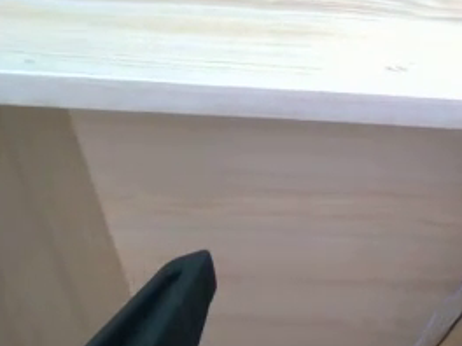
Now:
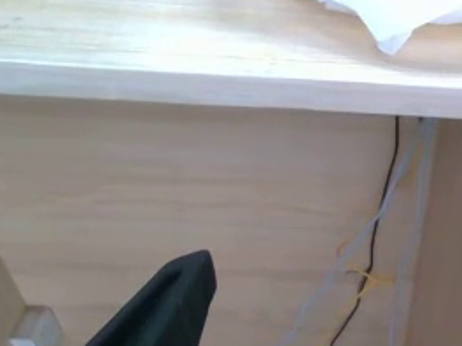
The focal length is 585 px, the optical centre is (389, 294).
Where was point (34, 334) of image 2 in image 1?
hidden
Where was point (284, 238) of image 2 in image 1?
[407, 249]
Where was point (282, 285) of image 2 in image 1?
[395, 295]
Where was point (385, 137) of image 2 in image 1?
out of view
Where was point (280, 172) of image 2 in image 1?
[418, 184]
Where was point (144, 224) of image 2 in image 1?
[271, 235]
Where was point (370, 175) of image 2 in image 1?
out of view
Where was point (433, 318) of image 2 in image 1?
out of view
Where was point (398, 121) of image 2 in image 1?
out of view
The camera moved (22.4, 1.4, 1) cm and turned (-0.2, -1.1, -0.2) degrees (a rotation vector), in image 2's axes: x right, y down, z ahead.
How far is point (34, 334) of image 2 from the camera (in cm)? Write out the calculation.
In image 1: hidden, so can't triangulate
Depth ~ 105.0 cm
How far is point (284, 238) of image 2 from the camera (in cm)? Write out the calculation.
In image 1: (407, 249)
Lens distortion: small
With the camera's turn undone = (407, 249) rotated by (0.2, 1.1, 0.2) degrees = (418, 247)
Shift in x = 418 - 284 = 134 px
Pixels from centre = 418 - 389 = 29 px
Depth = (focal length * move right - pixels from centre * move ahead) / shift = (585 * 22.4 - 29 * 1) / 134 = (13104 - 29) / 134 = 13075 / 134 = 97.6 cm
